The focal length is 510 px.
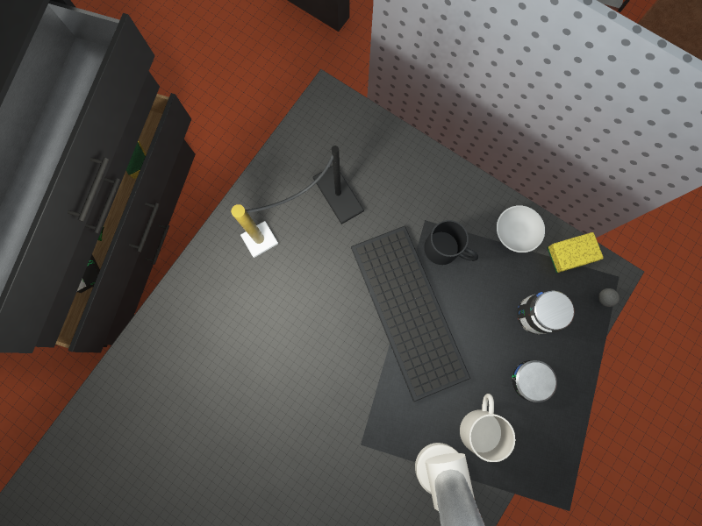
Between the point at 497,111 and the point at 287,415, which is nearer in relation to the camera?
the point at 287,415

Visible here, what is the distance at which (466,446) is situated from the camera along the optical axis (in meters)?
1.060

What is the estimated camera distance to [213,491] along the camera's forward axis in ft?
3.455

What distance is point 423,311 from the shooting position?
43.46 inches

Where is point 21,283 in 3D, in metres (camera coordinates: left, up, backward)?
(0.619, -0.039, -0.966)

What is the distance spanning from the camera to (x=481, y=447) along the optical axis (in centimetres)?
106.5

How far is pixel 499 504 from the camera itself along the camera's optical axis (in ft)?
3.444

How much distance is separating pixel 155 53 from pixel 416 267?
143.3 cm

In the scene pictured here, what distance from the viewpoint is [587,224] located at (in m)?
1.631

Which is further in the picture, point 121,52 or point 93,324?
point 93,324

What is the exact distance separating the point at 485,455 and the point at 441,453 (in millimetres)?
88

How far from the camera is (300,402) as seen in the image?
108.6 cm

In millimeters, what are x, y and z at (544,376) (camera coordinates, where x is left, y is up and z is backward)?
(-399, -235, -1062)

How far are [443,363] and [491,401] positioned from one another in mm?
125

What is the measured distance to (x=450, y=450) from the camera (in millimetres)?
1035

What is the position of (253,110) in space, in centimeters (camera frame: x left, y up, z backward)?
(35.9, 55.8, -188.6)

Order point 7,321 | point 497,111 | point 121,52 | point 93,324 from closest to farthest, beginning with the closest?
point 7,321 < point 121,52 < point 93,324 < point 497,111

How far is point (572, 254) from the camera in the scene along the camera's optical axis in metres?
1.109

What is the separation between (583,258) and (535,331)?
19.6 centimetres

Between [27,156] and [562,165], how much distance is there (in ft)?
4.383

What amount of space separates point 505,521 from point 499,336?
2.814 ft

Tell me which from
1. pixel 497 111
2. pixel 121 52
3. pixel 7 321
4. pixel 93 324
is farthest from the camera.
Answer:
pixel 497 111

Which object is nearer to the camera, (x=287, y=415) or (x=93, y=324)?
(x=287, y=415)
